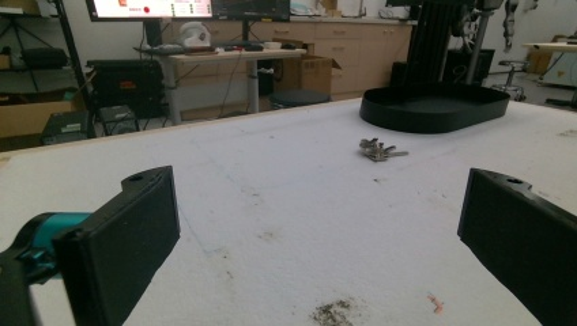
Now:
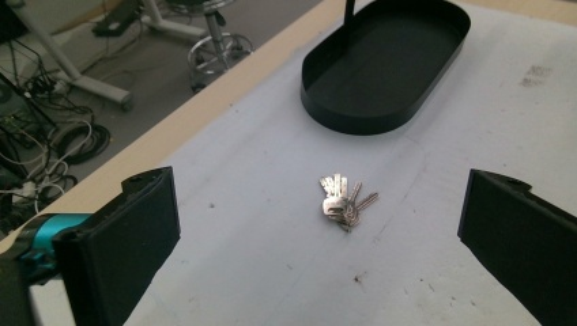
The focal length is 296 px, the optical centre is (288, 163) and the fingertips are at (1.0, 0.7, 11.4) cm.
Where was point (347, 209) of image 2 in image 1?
[378, 146]
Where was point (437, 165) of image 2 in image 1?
[466, 151]
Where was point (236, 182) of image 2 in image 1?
[294, 132]
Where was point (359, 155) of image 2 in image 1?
[398, 138]
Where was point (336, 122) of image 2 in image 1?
[383, 119]
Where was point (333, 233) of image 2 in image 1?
[363, 160]
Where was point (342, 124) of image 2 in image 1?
[387, 119]
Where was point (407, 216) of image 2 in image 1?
[431, 165]
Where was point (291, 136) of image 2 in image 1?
[346, 125]
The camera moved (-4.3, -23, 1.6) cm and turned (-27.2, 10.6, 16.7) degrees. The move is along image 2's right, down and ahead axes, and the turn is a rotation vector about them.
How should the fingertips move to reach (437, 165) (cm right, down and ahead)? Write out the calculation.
Match in image 1: (466, 151)
Lens distortion: small
Without the rotation = (466, 151) rotated by (27.2, -10.6, -16.7) degrees = (390, -45)
Shift in y = -45 - 165 = -210 px
Pixels from centre = -45 - 163 = -208 px
Depth = (focal length × move down - pixels from centre × move ahead) / shift = (296 × (-23) - (-208) × 1.6) / (-210) = (-6808 - (-332.8)) / (-210) = -6475.2 / (-210) = 30.8 cm
Right of the camera = (x - centre x) × depth / focal length = (437 - 288) × 30.8 / 296 = 15.5 cm
Down from the camera = (y - centre y) × depth / focal length = (165 - 163) × 30.8 / 296 = 0.2 cm
Offset = (right, down, depth) - fingertips = (15.5, 0.2, 30.8) - (1.0, 0.7, 11.4) = (14.5, -0.5, 19.4) cm
If I closed now, would that point be between the fingertips? no
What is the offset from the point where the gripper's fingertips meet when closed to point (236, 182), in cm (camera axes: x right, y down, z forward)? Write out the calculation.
Match in image 1: (294, 132)
Lens distortion: small
Without the rotation = (294, 132) rotated by (27.2, -10.6, -16.7) degrees = (200, -22)
Shift in y = -22 - 182 = -204 px
Pixels from centre = -22 - 163 = -185 px
Depth = (focal length × move down - pixels from centre × move ahead) / shift = (296 × (-23) - (-185) × 1.6) / (-204) = (-6808 - (-296)) / (-204) = -6512 / (-204) = 31.9 cm
Right of the camera = (x - centre x) × depth / focal length = (236 - 288) × 31.9 / 296 = -5.6 cm
Down from the camera = (y - centre y) × depth / focal length = (182 - 163) × 31.9 / 296 = 2.0 cm
Offset = (right, down, depth) - fingertips = (-5.6, 2.0, 31.9) - (1.0, 0.7, 11.4) = (-6.6, 1.3, 20.5) cm
If I closed now, would that point be between the fingertips? no
